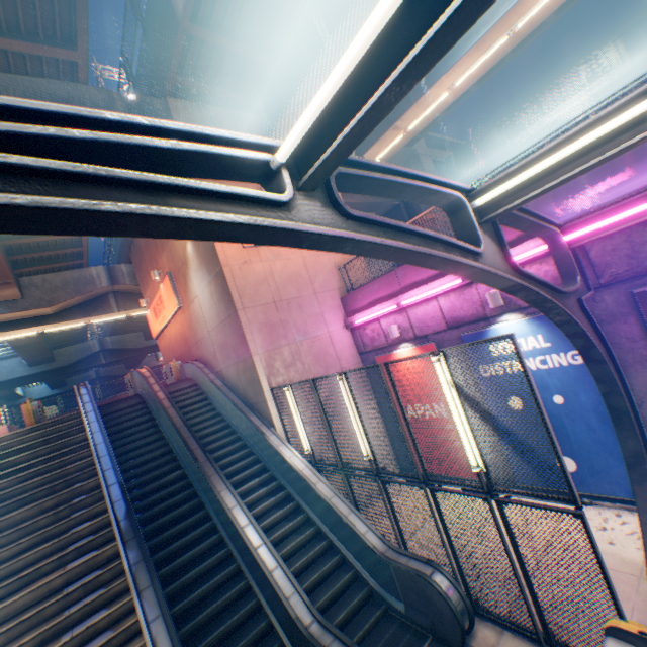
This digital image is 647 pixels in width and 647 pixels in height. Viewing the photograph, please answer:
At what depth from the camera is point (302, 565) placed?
727 cm

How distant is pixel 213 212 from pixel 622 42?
31394 millimetres

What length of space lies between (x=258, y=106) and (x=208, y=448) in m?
12.6

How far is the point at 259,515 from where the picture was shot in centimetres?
836

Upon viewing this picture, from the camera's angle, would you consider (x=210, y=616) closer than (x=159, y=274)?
Yes

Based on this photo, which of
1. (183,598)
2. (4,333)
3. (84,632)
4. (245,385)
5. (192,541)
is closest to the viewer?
(84,632)

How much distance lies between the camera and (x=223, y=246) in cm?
1053

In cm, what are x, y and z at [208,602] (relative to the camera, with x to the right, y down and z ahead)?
(-233, 566, 658)

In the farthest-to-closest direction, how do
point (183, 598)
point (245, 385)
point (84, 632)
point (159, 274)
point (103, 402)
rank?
1. point (103, 402)
2. point (159, 274)
3. point (245, 385)
4. point (183, 598)
5. point (84, 632)

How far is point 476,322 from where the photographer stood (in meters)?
8.82

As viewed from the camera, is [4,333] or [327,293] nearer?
[327,293]

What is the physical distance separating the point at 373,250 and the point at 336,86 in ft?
4.64

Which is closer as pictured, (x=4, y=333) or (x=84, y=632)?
(x=84, y=632)

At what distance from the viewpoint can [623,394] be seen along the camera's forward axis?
234 inches

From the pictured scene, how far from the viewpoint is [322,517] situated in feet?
26.0

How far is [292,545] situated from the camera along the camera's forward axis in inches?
300

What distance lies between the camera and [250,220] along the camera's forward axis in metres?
2.18

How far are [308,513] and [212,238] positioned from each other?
8.17 m

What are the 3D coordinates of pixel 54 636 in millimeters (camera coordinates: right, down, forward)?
(-4789, 5561, 5750)

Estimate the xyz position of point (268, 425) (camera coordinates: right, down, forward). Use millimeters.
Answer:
(-1698, 3131, 9969)

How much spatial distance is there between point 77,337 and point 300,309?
36.0m

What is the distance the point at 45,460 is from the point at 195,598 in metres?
6.00

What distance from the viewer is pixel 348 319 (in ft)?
40.7
